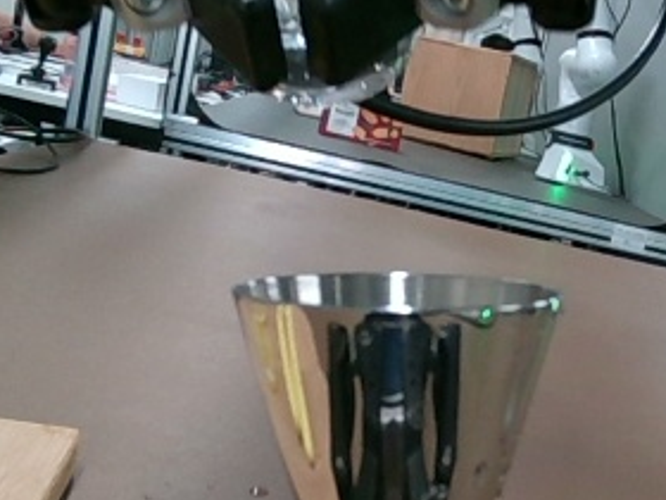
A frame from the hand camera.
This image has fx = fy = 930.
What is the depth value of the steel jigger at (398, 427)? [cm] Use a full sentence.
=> Seen from the camera, the steel jigger at (398, 427) lies at a depth of 11.5 cm.
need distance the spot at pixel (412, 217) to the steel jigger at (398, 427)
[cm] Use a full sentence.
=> The steel jigger at (398, 427) lies at a distance from the spot at pixel (412, 217) of about 124.0 cm.
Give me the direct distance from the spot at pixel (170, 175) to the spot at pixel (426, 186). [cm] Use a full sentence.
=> The estimated distance from the spot at pixel (426, 186) to the spot at pixel (170, 175) is 79.4 cm.
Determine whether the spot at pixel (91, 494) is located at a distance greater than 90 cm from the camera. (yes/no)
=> No.
